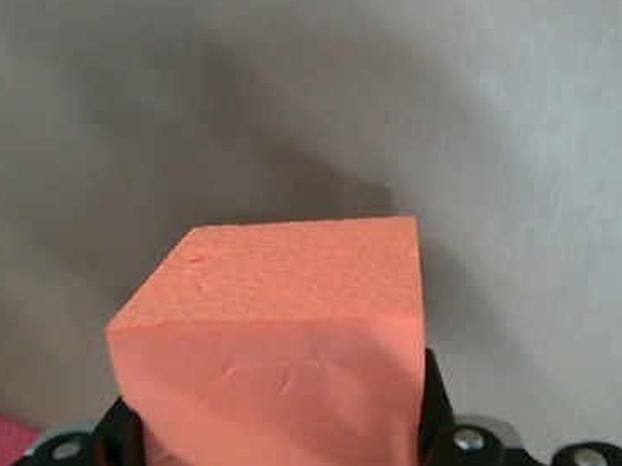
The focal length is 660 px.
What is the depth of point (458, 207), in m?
0.19
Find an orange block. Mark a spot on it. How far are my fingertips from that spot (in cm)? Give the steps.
Where the fingertips would meet: pixel (291, 378), depth: about 16.4 cm
Orange block: pixel (268, 349), depth: about 11.9 cm
Forward = object depth - fingertip depth = 11.9 - 16.4 = -4.5 cm
Right of the fingertips: about -0.1 cm
Down from the fingertips: about -2.2 cm
Straight-line distance = sqrt(forward^2 + right^2 + down^2) = sqrt((-4.5)^2 + (-0.1)^2 + (-2.2)^2) = 5.0 cm
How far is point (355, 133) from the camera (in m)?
0.19
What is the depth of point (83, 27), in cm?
19.5
